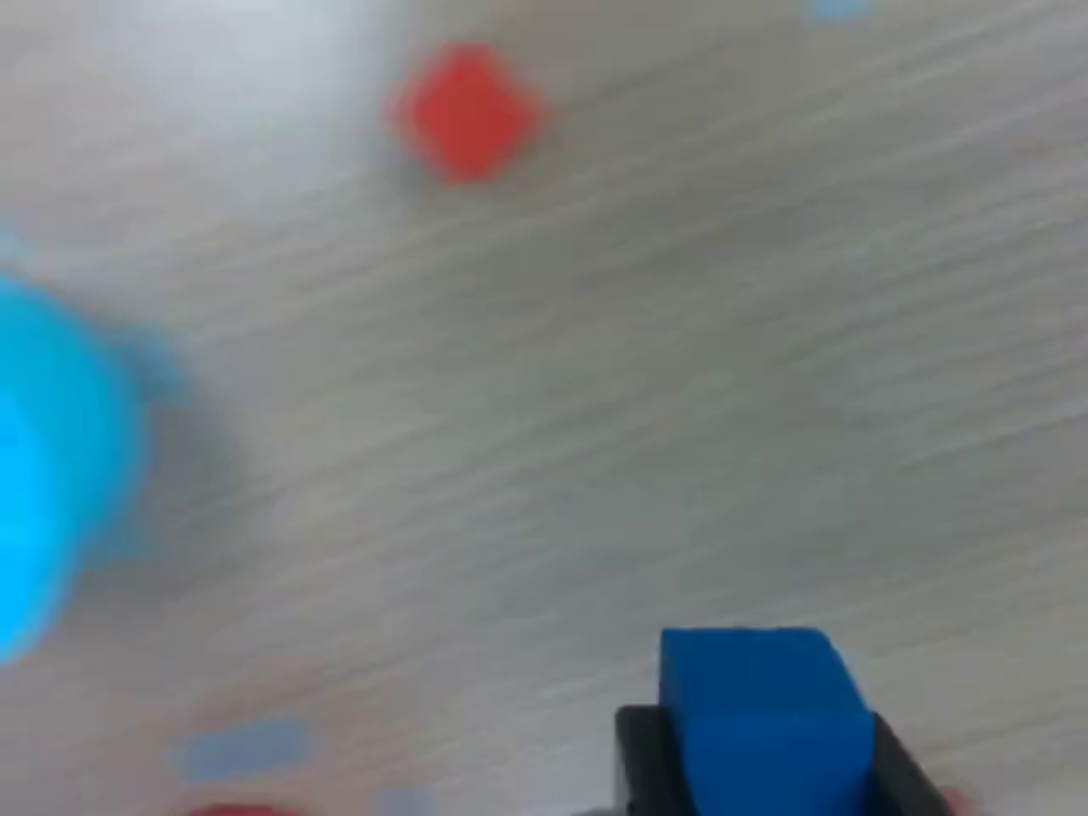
I need the width of the red cube near (466, 114). I need it in mm.
28 mm

